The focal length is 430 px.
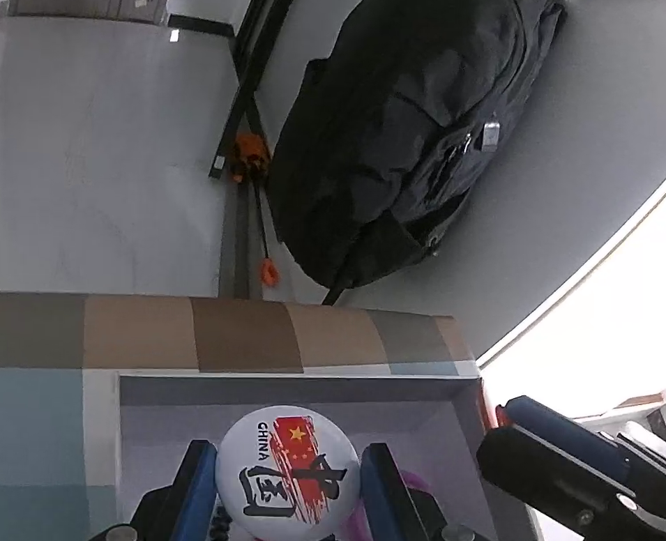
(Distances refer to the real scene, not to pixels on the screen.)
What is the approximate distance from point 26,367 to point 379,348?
21.8cm

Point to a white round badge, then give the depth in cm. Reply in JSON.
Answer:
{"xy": [289, 477], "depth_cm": 10.4}

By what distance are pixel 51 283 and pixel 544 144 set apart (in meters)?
0.79

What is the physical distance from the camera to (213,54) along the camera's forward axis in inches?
70.89

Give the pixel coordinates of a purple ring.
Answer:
(357,526)

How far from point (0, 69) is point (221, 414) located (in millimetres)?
1674

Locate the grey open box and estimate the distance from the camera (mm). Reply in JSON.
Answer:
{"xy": [287, 387], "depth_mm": 171}

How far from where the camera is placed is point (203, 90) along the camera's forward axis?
1460mm

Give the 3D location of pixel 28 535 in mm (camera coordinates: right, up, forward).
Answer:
(-126, -105, 119)

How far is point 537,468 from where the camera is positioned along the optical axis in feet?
0.33

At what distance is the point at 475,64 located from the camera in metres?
0.33

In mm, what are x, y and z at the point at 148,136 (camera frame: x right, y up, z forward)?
(-508, 403, 1108)

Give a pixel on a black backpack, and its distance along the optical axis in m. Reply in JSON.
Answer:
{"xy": [413, 105], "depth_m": 0.371}

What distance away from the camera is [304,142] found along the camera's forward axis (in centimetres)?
51.3

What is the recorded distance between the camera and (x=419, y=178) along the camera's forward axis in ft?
1.36

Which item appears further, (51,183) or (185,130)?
(185,130)

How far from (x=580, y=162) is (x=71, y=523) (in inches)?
18.36

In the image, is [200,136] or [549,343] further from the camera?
[200,136]

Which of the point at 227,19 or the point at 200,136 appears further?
the point at 227,19

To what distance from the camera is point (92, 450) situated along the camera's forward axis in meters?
0.16

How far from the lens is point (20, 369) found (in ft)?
0.55
